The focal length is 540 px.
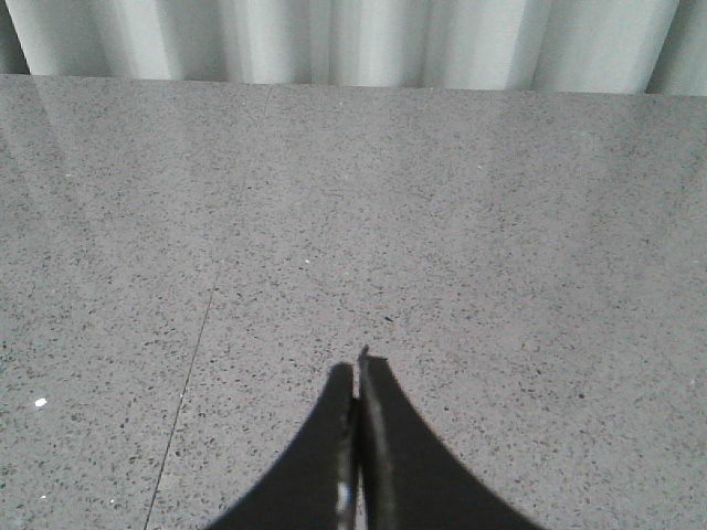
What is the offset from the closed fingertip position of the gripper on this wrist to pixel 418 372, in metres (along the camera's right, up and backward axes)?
(0.039, -0.043, -0.221)

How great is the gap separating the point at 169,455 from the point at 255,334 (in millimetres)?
91

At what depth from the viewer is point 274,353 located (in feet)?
1.13

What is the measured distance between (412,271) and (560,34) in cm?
40.0

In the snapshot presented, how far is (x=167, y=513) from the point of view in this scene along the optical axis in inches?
10.65

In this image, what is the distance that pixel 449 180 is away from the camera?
1.634 ft

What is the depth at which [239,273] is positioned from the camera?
399 mm

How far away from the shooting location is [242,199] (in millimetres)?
466

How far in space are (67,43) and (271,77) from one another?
9.20 inches

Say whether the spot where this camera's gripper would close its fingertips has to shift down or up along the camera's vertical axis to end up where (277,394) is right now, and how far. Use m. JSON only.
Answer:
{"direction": "down", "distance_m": 0.052}

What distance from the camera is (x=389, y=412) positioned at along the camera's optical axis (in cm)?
9.0

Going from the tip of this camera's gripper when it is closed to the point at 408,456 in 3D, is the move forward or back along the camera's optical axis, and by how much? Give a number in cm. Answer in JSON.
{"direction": "back", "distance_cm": 4.0}

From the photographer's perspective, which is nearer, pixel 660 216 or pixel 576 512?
pixel 576 512

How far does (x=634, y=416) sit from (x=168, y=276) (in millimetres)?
315

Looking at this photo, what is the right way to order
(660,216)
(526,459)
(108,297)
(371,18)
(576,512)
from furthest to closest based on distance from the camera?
(371,18), (660,216), (108,297), (526,459), (576,512)

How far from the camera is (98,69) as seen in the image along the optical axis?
66.5cm

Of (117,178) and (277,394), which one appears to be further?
(117,178)

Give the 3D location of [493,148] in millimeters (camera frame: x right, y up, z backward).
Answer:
(142, 103, -542)

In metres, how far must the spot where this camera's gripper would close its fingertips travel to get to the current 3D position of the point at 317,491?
0.05

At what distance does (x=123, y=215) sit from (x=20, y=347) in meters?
0.14

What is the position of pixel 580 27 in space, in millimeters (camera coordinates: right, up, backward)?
(261, 255, -622)

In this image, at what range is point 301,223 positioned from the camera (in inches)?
17.49

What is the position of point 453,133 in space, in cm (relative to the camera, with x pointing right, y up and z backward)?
(10.7, 12.4, -56.5)

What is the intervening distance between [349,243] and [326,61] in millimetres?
307

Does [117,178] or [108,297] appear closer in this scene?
[108,297]

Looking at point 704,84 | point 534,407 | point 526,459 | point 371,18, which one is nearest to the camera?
point 526,459

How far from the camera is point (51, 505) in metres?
0.27
